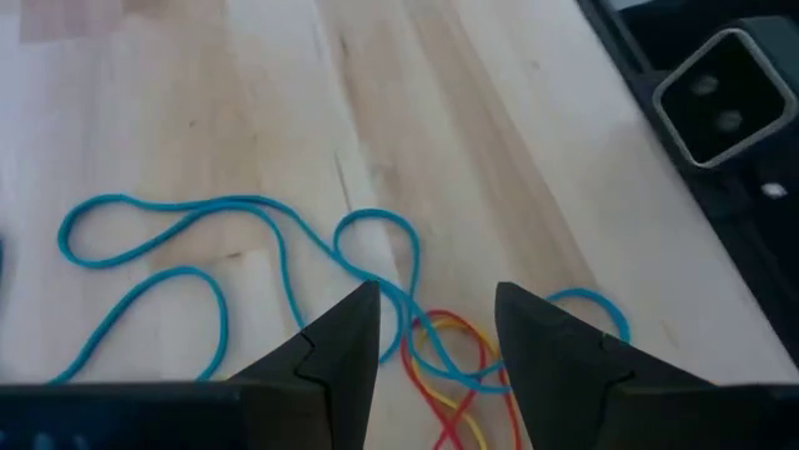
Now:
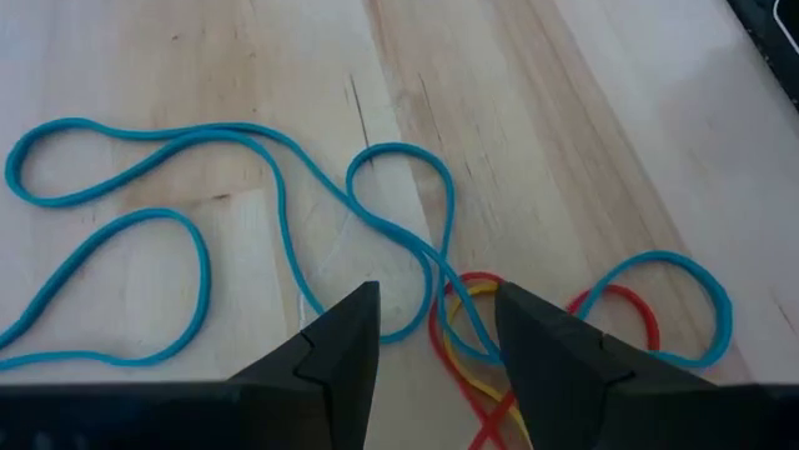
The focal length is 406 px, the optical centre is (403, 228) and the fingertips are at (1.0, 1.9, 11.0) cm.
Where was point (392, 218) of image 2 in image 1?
[370, 269]
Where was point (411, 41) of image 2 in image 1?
[383, 125]
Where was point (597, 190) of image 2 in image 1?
[530, 243]
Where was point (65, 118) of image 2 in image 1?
[105, 194]
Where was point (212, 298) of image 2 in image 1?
[230, 339]
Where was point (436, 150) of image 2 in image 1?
[405, 214]
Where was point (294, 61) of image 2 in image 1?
[289, 142]
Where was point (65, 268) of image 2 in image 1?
[111, 317]
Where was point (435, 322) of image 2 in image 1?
[405, 349]
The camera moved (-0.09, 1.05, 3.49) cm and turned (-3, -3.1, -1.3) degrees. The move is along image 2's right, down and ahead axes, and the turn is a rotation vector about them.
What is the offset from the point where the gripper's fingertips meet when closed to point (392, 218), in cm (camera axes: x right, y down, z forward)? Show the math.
Match in image 1: (370, 269)
Lens distortion: small
Without the rotation = (370, 269) rotated by (3, 3.1, 1.3) degrees = (391, 247)
Shift in y = 247 - 218 = 29 px
Pixels from centre = 247 - 228 = 19 px
Depth = (focal length * move down - pixels from centre * move ahead) / shift = (406 * 1.05 - 19 * 3.49) / 29 = (426.3 - 66.31) / 29 = 359.99 / 29 = 12.4 cm
Right of the camera = (x - centre x) * depth / focal length = (392 - 403) * 12.4 / 406 = -0.3 cm
Down from the camera = (y - centre y) * depth / focal length = (218 - 228) * 12.4 / 406 = -0.3 cm
Offset = (right, down, depth) - fingertips = (-0.3, -0.3, 12.4) - (1.0, 1.9, 11.0) = (-1.3, -2.2, 1.4) cm
Is that point where the fingertips would close? no
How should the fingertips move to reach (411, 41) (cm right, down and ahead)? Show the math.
Match in image 1: (383, 125)
Lens distortion: small
Without the rotation = (383, 125) rotated by (3, 3.1, 1.3) degrees = (407, 102)
Shift in y = 102 - 41 = 61 px
Pixels from centre = 102 - 228 = -126 px
Depth = (focal length * move down - pixels from centre * move ahead) / shift = (406 * 1.05 - (-126) * 3.49) / 61 = (426.3 - (-439.74)) / 61 = 866.04 / 61 = 14.2 cm
Right of the camera = (x - centre x) * depth / focal length = (411 - 403) * 14.2 / 406 = 0.3 cm
Down from the camera = (y - centre y) * depth / focal length = (41 - 228) * 14.2 / 406 = -6.5 cm
Offset = (right, down, depth) - fingertips = (0.3, -6.5, 14.2) - (1.0, 1.9, 11.0) = (-0.7, -8.4, 3.2) cm
Is that point where the fingertips would close? no
